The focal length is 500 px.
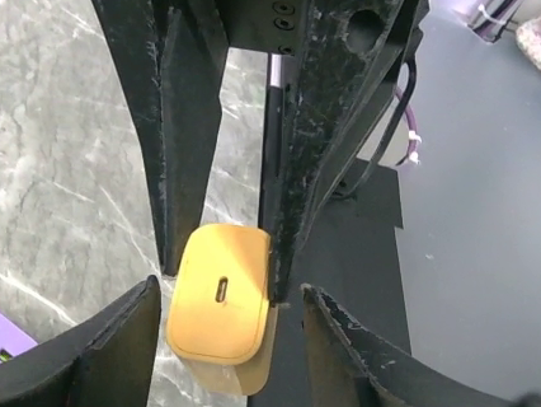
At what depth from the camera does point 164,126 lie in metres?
0.122

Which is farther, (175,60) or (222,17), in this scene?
(222,17)

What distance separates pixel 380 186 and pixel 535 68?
388mm

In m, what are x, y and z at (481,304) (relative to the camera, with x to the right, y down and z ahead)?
(0.171, 0.082, 0.402)

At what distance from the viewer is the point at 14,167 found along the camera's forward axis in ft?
1.101

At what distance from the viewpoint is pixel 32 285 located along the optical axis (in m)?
0.293

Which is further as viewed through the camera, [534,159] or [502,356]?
[534,159]

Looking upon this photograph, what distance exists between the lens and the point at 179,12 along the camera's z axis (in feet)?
0.391

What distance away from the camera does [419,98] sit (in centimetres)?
54.7

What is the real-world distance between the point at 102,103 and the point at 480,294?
343 mm

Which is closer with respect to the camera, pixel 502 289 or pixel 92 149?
pixel 92 149

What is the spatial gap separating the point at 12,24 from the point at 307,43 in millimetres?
400

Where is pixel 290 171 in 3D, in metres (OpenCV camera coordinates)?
(0.005, -0.008, 0.120)

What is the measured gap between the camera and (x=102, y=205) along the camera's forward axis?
34.1cm

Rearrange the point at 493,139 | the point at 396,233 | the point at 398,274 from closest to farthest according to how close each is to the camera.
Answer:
the point at 398,274 < the point at 396,233 < the point at 493,139

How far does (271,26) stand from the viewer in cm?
15.4

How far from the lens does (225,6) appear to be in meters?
0.148

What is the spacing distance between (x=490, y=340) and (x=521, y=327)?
38 millimetres

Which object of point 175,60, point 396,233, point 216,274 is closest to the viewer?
point 175,60

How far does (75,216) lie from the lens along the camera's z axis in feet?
1.080

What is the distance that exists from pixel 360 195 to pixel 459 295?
0.373 feet

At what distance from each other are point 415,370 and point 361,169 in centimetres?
36.4

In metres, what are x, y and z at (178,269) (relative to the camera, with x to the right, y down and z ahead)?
(-0.027, 0.019, 0.145)
